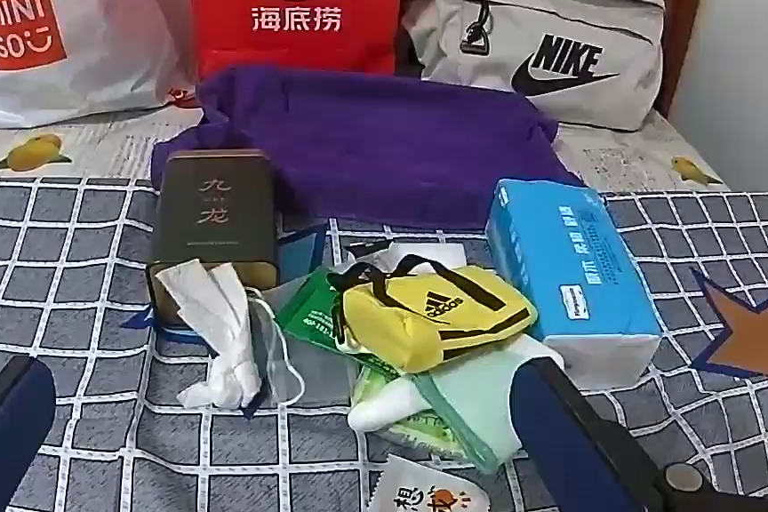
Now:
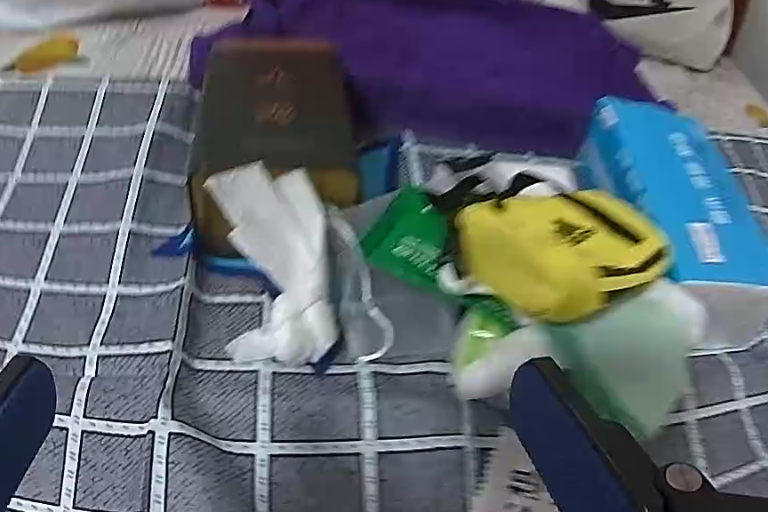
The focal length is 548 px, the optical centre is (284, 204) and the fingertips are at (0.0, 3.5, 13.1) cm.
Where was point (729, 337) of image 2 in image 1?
[613, 379]
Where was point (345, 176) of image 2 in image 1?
[264, 266]
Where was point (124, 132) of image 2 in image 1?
[100, 226]
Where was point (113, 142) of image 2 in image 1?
[91, 233]
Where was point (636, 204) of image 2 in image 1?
[517, 273]
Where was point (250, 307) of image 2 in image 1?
[197, 366]
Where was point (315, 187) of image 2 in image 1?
[239, 276]
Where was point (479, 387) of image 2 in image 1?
[363, 423]
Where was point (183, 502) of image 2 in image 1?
[144, 506]
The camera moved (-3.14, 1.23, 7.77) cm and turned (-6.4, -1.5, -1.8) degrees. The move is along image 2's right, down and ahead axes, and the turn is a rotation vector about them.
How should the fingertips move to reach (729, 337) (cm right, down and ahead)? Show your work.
Same point in image 1: (613, 379)
Lens distortion: too large to triangulate
Depth: about 22.3 cm
Right of the camera: about 24.8 cm
Down from the camera: about 7.4 cm
Offset = (right, down, depth) - fingertips = (24.8, 7.4, 22.3) - (0.0, 3.5, 13.1) = (24.8, 3.9, 9.2) cm
Between the fingers? no
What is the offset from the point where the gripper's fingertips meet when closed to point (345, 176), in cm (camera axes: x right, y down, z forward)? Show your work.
Same point in image 1: (264, 266)
Lens distortion: small
Without the rotation = (264, 266) rotated by (6.4, 1.5, 1.8) degrees = (277, 204)
Parallax in x = 277 - 345 = -68 px
Pixels from centre = 277 - 284 = -7 px
Depth = (focal length * move right - pixels from centre * move ahead) / parallax = (548 * (-3.14) - (-7) * 7.77) / (-68) = (-1720.72 - (-54.39)) / (-68) = -1666.33 / (-68) = 24.5 cm
Right of the camera = (x - centre x) * depth / focal length = (345 - 284) * 24.5 / 548 = 2.7 cm
Down from the camera = (y - centre y) * depth / focal length = (176 - 204) * 24.5 / 548 = -1.3 cm
Offset = (right, down, depth) - fingertips = (2.7, -1.3, 24.5) - (0.0, 3.5, 13.1) = (2.7, -4.8, 11.4) cm
Between the fingers? no
